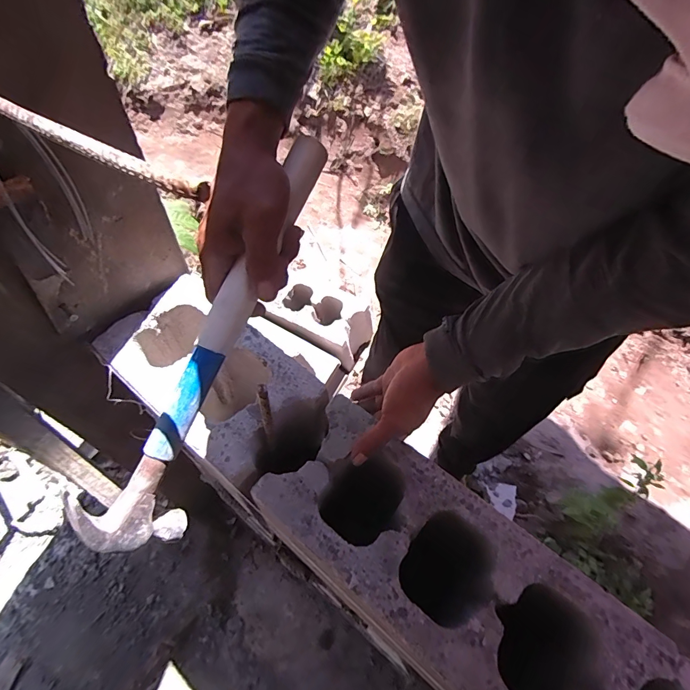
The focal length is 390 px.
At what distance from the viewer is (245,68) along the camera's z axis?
318mm

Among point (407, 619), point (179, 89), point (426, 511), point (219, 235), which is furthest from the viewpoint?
point (179, 89)

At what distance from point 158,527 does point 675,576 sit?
134.5 centimetres

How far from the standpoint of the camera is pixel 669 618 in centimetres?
100.7

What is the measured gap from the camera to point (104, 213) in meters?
0.428

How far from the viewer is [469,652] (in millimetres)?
341

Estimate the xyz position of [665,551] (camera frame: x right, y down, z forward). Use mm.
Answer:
(894, 576, 1090)

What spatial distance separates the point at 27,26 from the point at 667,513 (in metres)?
1.577

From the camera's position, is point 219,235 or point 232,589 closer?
point 219,235

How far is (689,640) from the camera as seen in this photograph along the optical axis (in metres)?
0.998

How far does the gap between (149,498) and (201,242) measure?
0.210 meters

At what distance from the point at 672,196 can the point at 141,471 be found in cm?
41.4

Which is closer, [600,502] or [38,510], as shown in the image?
[600,502]

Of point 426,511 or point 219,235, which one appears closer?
point 219,235

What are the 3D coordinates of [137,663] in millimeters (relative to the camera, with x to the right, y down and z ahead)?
(-528, 810, 992)

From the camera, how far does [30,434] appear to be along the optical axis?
71.7 centimetres

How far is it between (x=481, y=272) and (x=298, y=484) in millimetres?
327

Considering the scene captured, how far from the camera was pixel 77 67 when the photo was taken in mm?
339

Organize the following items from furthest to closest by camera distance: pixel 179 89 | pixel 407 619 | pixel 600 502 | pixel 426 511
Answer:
1. pixel 179 89
2. pixel 600 502
3. pixel 426 511
4. pixel 407 619

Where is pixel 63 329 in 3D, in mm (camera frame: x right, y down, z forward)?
(-323, -17, 449)

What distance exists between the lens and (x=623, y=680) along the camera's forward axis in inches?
13.26

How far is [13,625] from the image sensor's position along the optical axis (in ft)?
3.346

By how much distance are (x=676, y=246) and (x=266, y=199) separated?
292 millimetres
